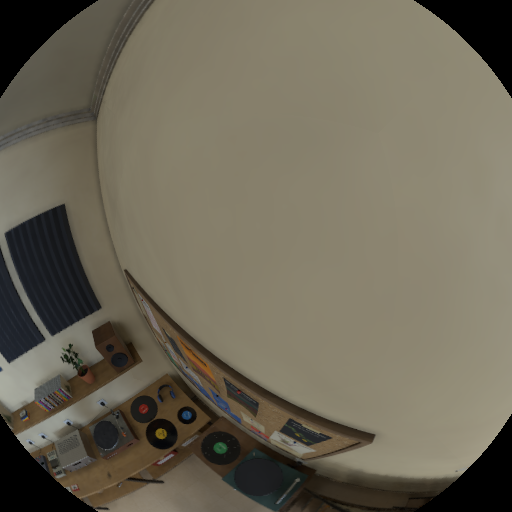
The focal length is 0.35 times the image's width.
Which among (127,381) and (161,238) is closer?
(161,238)

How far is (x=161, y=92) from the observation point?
0.155 m

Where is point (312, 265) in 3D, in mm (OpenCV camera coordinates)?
(41, 7, 127)

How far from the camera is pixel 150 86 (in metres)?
0.165

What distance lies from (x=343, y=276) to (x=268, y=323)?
103 mm

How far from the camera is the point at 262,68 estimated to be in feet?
0.271

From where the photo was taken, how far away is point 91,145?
24.66 inches

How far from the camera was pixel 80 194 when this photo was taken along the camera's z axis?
672 millimetres

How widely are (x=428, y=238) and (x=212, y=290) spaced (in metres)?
0.232

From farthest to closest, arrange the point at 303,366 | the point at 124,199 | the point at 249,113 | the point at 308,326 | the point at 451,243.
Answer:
the point at 124,199, the point at 303,366, the point at 308,326, the point at 249,113, the point at 451,243

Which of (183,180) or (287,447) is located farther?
(287,447)

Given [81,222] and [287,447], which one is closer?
[287,447]

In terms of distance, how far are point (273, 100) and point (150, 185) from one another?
24.5cm

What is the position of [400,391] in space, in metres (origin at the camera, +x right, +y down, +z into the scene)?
(0.145, 0.136, 0.103)

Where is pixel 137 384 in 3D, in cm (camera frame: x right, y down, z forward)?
(-109.6, 118.8, 112.1)

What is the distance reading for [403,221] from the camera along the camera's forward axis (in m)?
0.077

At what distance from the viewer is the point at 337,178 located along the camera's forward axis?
9.3 cm

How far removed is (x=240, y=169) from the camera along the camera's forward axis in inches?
5.26

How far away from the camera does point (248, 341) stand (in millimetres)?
228

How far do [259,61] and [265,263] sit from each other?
171 millimetres

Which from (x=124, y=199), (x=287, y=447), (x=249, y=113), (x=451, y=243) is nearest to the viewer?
(x=451, y=243)

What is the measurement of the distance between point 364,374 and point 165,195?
1.062ft

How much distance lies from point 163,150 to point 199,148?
0.087 meters
